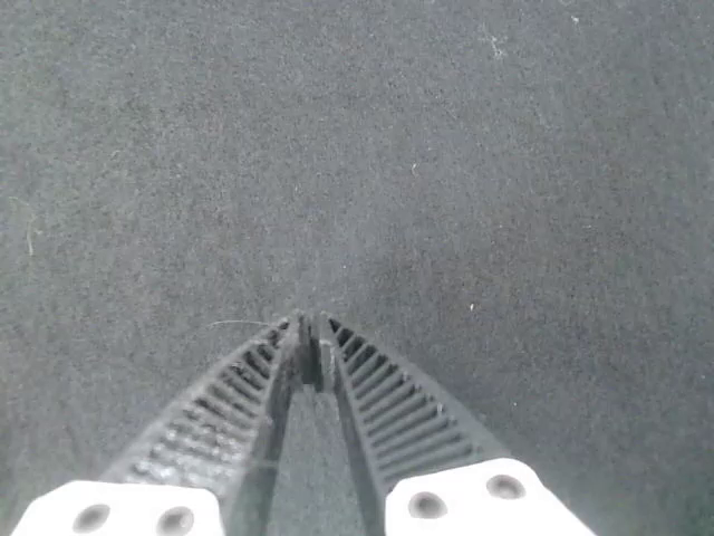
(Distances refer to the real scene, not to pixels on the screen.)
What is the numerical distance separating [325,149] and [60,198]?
0.088m

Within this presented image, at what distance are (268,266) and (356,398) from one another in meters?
0.072

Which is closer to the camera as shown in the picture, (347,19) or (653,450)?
(653,450)

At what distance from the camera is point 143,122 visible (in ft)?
0.553

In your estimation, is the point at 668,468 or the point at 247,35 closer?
the point at 668,468

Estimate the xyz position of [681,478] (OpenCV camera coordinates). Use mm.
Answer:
(95, 63, 145)

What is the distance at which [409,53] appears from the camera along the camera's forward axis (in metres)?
0.168

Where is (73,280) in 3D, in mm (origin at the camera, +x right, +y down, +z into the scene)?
(-88, 7, 162)

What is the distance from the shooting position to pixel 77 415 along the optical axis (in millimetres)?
156

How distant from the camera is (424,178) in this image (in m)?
0.162

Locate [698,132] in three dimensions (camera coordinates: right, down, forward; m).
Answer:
(0.110, -0.040, 0.159)

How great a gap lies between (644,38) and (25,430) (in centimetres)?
23.2

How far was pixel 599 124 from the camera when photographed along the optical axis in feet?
0.530

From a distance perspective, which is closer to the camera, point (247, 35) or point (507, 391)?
point (507, 391)

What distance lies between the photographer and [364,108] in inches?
6.53

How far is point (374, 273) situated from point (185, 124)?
7.9cm

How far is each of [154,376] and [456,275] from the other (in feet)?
0.323

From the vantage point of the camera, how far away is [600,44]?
0.542ft

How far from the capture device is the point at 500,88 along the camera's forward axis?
165mm

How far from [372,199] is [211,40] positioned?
7.7cm

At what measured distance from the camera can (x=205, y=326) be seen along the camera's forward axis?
0.519ft
